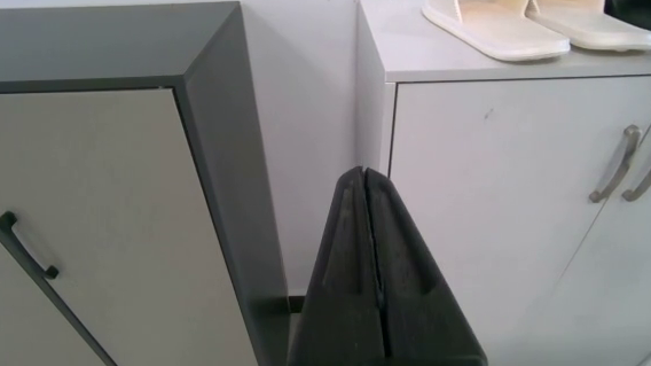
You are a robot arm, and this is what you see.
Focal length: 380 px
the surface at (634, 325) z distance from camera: 0.519 m
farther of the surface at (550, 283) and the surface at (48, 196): the surface at (550, 283)
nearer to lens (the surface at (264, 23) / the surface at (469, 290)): the surface at (469, 290)
